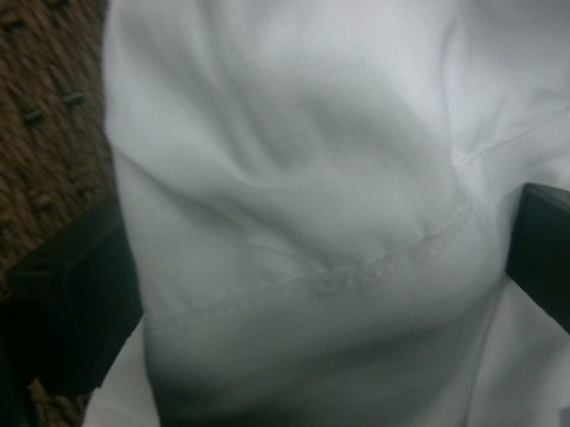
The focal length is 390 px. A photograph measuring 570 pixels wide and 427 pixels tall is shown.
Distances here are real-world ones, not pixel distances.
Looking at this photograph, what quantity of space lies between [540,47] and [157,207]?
0.101 metres

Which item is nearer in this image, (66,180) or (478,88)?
(478,88)

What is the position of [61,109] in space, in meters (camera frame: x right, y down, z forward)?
(-0.064, -0.030, 0.114)

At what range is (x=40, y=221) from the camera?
0.116 meters

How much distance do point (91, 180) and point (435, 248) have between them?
0.097 m

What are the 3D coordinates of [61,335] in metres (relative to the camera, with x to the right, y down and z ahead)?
(-0.036, 0.020, 0.064)

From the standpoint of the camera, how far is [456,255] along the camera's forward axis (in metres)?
0.090

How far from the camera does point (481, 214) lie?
91 mm

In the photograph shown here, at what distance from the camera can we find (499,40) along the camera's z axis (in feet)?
0.300

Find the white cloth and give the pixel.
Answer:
(309, 178)

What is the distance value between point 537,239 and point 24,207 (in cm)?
13.5

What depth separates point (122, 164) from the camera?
8.9 cm

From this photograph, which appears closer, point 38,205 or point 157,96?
point 157,96

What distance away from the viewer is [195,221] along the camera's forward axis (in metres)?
0.089

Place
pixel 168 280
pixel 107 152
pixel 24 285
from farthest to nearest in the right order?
pixel 107 152
pixel 168 280
pixel 24 285

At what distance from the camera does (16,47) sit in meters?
0.113

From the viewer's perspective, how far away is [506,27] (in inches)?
3.58

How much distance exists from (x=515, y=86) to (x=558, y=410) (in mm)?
91
